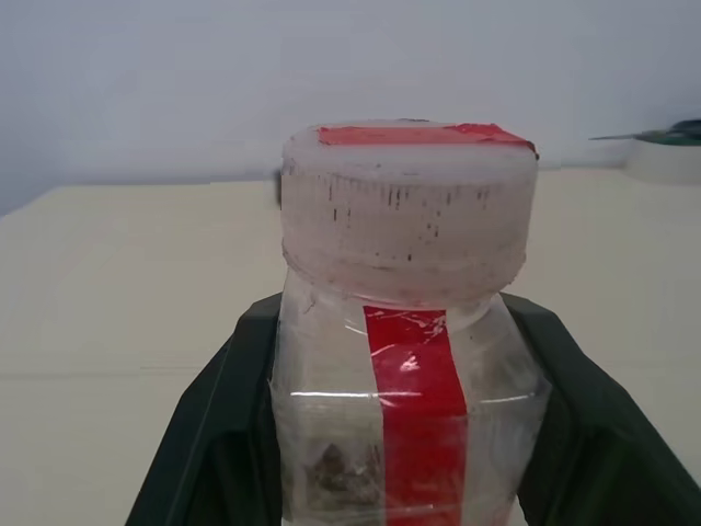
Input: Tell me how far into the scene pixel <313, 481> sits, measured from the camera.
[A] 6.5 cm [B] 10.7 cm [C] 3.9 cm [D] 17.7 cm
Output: [A] 6.5 cm
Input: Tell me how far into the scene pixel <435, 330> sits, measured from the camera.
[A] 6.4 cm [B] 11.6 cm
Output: [A] 6.4 cm
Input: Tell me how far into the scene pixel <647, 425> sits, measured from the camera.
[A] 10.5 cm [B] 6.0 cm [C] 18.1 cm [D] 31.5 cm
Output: [B] 6.0 cm
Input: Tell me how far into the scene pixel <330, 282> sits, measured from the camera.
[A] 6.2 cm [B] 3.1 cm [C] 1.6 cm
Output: [A] 6.2 cm
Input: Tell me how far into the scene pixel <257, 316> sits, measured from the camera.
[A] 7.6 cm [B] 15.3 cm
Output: [A] 7.6 cm
